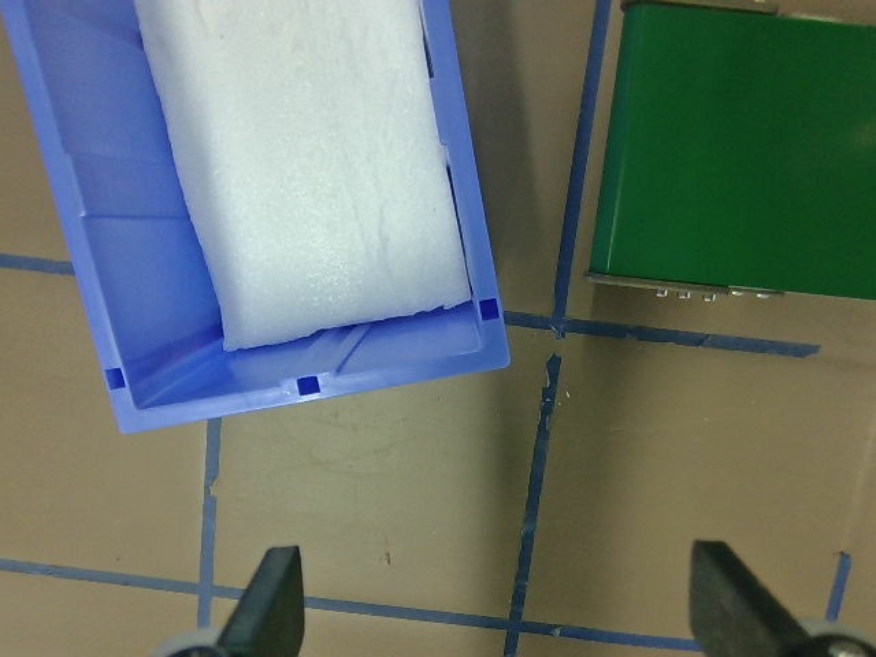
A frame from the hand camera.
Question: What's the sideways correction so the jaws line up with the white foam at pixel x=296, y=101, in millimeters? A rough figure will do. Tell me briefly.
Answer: Best guess: 105 mm left.

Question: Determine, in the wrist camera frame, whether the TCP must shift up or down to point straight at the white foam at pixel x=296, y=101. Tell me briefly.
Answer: Up, in the camera frame.

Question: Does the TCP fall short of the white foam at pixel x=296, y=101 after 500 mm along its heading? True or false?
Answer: false

